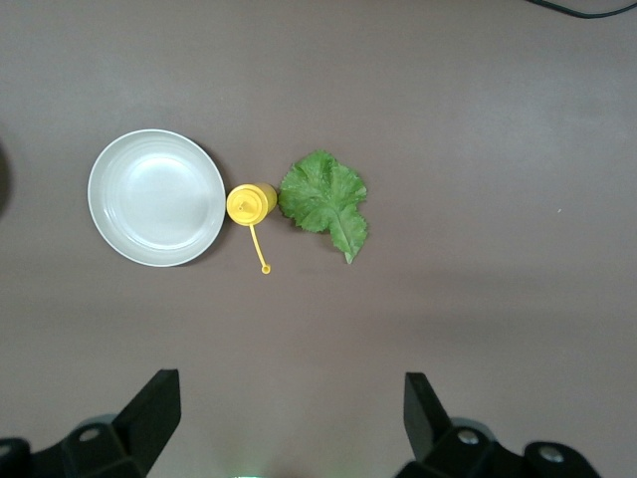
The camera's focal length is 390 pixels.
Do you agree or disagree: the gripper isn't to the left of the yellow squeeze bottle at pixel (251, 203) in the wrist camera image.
Agree
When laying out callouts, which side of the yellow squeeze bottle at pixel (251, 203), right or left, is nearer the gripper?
Right
